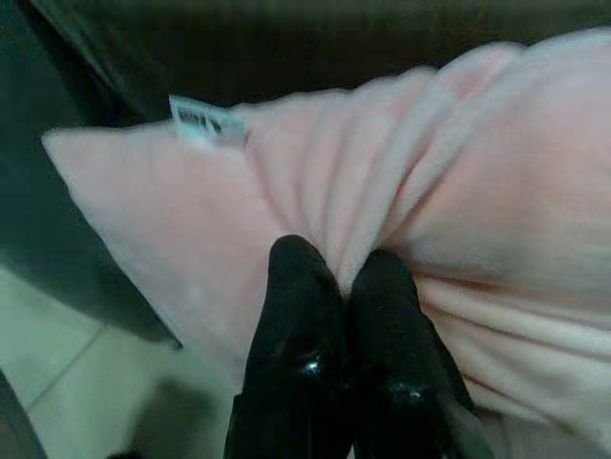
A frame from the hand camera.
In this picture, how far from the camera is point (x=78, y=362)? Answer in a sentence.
Point (x=78, y=362) has a depth from the camera of 48.5 centimeters.
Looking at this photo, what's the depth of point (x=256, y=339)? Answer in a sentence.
Measured from the camera, point (x=256, y=339) is 6.6 centimeters away.
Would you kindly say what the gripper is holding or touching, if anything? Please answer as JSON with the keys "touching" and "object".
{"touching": true, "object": "soft pink fabric"}
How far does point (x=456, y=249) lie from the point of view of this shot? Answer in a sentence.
Point (x=456, y=249) lies at roughly 8.2 centimeters from the camera.
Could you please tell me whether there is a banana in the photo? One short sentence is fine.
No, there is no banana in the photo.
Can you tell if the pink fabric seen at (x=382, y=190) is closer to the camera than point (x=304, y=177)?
yes
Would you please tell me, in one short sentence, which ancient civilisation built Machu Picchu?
Machu Picchu was built by the Inca.
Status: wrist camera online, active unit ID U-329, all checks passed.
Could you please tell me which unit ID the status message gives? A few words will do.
Unit ID U-329
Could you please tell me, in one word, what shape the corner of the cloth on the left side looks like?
Triangular
